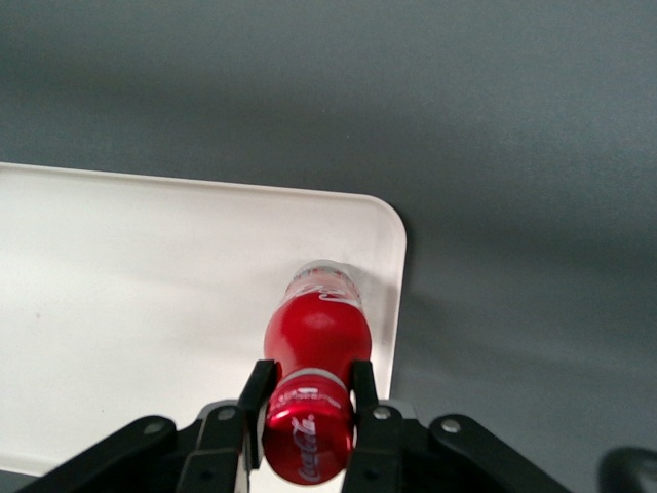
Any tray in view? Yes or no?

yes

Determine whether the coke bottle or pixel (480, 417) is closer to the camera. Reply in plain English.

the coke bottle

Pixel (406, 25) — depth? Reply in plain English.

I'd estimate 0.303 m.

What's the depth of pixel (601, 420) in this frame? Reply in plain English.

0.304 m or so.

